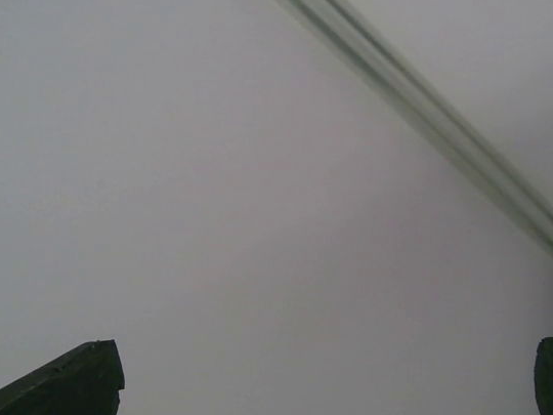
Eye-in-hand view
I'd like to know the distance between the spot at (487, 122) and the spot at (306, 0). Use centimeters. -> Roughly 20.8 cm in a straight line.
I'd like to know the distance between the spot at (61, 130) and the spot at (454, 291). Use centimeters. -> Roughly 32.9 cm in a straight line.
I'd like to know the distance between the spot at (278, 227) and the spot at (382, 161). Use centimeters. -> Roughly 12.7 cm in a straight line.
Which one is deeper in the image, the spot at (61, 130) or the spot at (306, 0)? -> That's the spot at (306, 0).
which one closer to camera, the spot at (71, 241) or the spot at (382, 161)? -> The spot at (71, 241) is closer.
